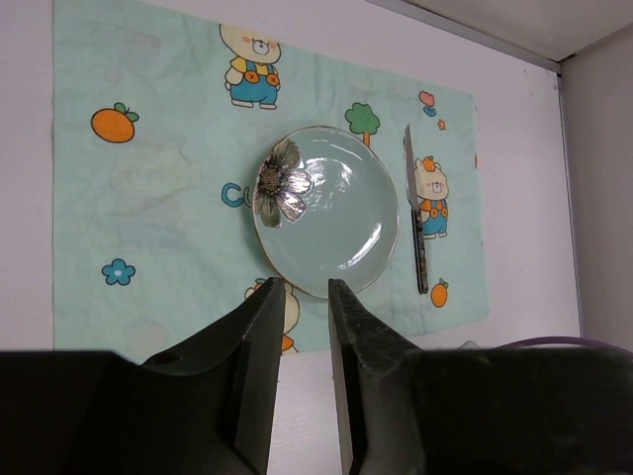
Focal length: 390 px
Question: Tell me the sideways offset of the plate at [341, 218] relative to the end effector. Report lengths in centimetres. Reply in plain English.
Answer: The lateral shift required before the jaws line up with the plate at [341, 218] is 3.4 centimetres to the right.

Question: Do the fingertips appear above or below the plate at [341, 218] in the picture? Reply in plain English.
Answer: The fingertips appear below the plate at [341, 218] in the picture.

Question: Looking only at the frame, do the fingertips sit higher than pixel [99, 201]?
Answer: No.

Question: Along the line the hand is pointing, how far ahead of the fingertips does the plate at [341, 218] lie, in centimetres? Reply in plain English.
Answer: To be level with the plate at [341, 218], the gripper must still advance 23.8 centimetres.

